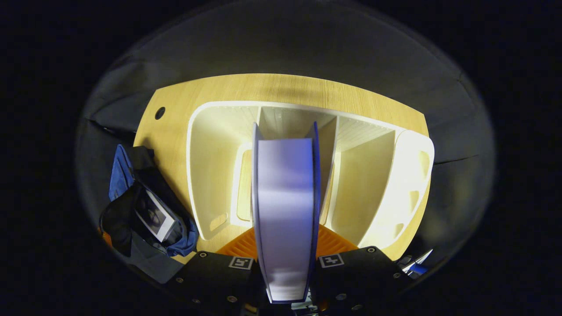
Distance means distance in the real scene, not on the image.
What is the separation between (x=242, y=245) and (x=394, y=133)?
0.717ft

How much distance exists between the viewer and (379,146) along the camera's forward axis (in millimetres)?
171

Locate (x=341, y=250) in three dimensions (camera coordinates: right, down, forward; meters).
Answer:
(0.046, 0.077, 0.080)

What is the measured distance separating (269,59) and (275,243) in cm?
34.6

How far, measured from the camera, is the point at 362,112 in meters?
0.31

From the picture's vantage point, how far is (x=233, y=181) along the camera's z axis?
304 mm

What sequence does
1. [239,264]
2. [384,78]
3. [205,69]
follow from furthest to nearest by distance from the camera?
[205,69], [384,78], [239,264]

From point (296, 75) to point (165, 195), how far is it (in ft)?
1.63

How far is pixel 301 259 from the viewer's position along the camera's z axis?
0.08m

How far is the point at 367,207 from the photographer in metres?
0.18

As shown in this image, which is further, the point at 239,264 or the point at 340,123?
the point at 340,123

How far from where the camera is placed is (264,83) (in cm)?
31.4

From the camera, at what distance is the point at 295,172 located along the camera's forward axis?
3.43 inches

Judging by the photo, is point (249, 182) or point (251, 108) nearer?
point (251, 108)

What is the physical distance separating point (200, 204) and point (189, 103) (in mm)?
336

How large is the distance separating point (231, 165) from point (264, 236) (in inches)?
9.30

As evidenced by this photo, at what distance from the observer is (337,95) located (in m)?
0.31

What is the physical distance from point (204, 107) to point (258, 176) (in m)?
0.12

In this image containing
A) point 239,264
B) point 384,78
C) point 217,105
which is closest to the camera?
point 239,264

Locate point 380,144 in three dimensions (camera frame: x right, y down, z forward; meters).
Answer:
(0.143, -0.028, 0.169)

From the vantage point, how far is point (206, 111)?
0.453 ft

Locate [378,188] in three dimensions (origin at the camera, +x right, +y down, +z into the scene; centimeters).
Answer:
(13.7, 4.4, 16.4)

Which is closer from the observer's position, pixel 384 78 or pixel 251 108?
pixel 251 108
